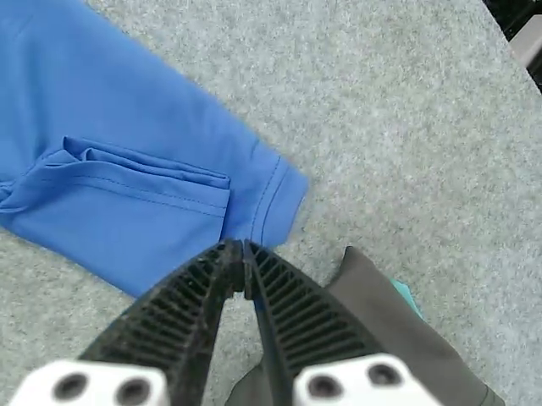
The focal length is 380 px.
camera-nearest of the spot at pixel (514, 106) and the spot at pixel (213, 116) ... the spot at pixel (213, 116)
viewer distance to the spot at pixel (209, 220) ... 9.9 inches
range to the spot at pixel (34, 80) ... 8.6 inches
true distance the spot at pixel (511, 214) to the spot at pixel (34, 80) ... 14.2 inches
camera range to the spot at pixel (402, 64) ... 11.1 inches
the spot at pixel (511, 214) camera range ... 12.6 inches
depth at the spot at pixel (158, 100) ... 9.4 inches
